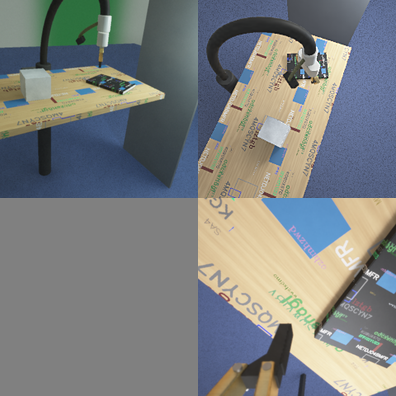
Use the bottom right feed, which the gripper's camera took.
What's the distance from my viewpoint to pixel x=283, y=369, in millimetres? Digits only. 101
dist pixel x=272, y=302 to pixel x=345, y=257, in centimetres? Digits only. 12.6
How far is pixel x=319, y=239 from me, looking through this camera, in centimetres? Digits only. 21.1
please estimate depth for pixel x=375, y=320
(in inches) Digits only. 9.7
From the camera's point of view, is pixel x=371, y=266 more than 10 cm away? Yep
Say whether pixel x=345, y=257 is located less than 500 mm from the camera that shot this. Yep
